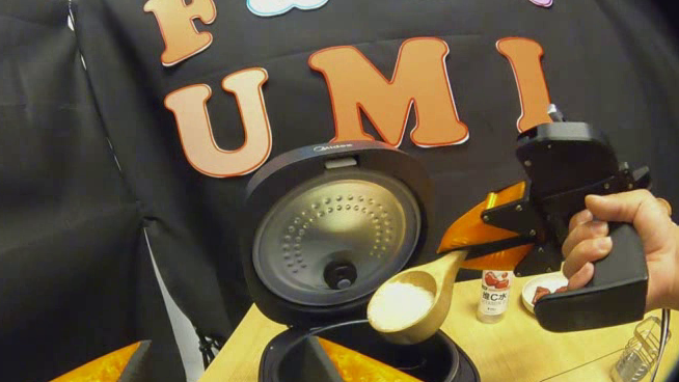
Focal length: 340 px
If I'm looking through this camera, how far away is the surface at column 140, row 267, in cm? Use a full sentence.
From where the picture was taken, the surface at column 140, row 267 is about 89 centimetres away.
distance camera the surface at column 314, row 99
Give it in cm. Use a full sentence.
The surface at column 314, row 99 is at a depth of 83 centimetres.
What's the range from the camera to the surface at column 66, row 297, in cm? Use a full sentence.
Measured from the camera, the surface at column 66, row 297 is 57 centimetres away.
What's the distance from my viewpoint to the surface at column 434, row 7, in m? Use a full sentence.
The z-distance from the camera to the surface at column 434, row 7 is 0.75 metres.
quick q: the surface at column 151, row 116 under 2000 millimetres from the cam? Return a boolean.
true
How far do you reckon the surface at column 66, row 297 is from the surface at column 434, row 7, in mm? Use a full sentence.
Going straight from the surface at column 66, row 297 to the surface at column 434, row 7 covers 1286 millimetres.
